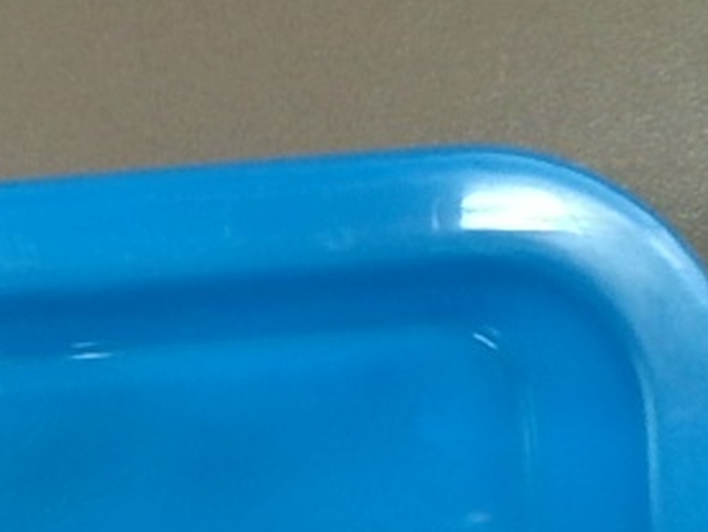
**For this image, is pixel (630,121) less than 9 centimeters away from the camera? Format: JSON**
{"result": false}

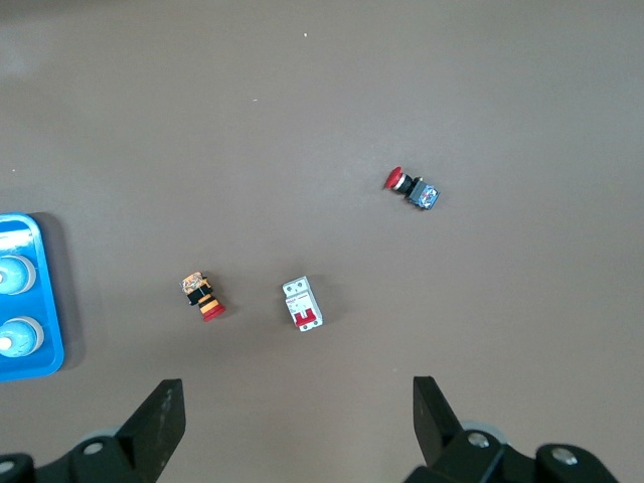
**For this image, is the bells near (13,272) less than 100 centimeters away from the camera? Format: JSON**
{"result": true}

